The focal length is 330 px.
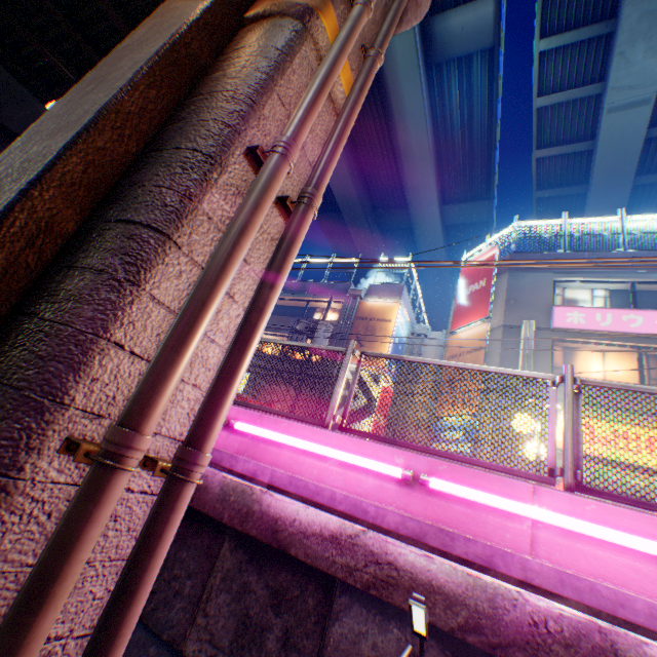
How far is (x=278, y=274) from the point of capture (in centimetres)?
287

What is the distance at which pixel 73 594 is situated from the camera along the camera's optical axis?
195 centimetres

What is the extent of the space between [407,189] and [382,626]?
30056mm

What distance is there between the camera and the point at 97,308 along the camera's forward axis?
200 centimetres

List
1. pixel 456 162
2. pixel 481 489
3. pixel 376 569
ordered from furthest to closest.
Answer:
pixel 456 162
pixel 481 489
pixel 376 569

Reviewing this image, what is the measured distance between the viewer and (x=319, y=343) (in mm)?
16781

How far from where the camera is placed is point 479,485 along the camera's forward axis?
300 cm

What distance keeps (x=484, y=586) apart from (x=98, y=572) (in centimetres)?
254

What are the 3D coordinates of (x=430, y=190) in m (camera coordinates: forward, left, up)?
(27.59, -8.58, 11.60)

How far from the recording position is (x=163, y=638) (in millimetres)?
2992

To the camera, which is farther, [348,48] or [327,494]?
[348,48]

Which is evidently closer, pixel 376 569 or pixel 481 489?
pixel 376 569

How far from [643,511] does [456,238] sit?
34.5 m

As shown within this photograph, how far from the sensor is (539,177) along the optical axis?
2456 centimetres

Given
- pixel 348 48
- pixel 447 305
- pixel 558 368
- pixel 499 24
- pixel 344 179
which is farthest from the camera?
pixel 447 305

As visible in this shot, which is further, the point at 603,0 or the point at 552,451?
the point at 603,0

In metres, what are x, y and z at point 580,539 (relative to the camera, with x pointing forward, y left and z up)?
(2.58, -1.98, -1.66)

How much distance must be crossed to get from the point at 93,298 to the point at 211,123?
5.71 ft

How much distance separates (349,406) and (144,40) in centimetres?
475

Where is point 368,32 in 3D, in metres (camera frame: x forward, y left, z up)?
(4.55, -0.55, 4.11)

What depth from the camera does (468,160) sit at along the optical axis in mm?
26234

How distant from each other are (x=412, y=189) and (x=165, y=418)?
97.6 feet

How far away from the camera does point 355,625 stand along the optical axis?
2.54 m
